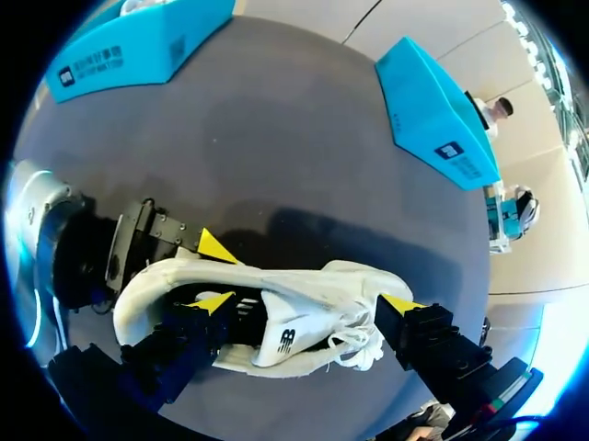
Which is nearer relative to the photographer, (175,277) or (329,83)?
(175,277)

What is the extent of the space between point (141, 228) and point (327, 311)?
6.11 inches

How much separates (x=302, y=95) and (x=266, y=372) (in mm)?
338

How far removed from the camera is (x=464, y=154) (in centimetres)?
28.9

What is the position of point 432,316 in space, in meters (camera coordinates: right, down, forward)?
(0.059, 0.043, 0.070)

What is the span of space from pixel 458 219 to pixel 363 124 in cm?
36.0

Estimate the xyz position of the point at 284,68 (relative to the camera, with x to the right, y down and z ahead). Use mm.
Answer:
(-39, -274, 252)

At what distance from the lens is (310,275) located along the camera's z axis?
134 mm

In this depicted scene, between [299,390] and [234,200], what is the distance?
10.00 inches

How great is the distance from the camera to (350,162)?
0.875 ft

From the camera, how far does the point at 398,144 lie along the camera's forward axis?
319 mm

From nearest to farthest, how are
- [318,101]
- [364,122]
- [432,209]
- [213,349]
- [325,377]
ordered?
1. [213,349]
2. [325,377]
3. [318,101]
4. [364,122]
5. [432,209]

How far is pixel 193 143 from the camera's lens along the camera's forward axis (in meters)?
0.183

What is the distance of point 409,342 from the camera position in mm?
68

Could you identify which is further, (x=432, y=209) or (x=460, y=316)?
(x=460, y=316)

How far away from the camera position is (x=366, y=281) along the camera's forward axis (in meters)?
0.158

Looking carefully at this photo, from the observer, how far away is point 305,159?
0.779 ft

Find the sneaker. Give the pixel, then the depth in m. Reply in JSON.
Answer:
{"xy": [294, 322], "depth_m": 0.102}
